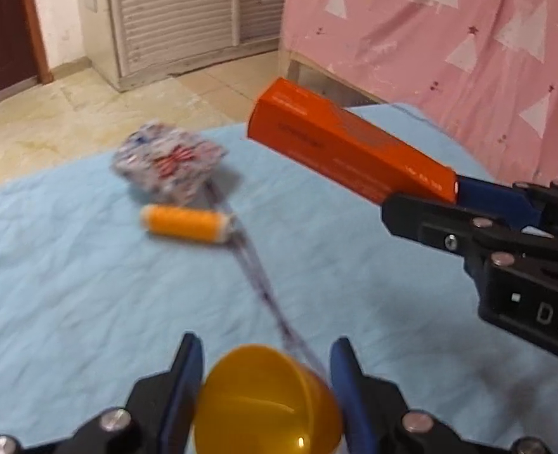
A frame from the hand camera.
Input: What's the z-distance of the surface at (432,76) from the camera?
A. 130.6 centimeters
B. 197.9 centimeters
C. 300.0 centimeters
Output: A
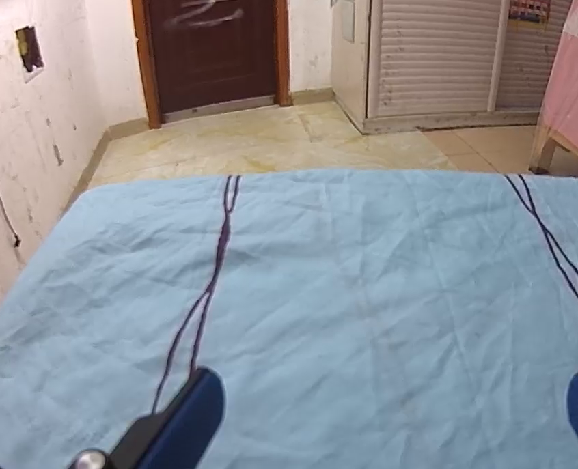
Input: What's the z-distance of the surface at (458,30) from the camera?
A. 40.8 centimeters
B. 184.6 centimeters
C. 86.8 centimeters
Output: B
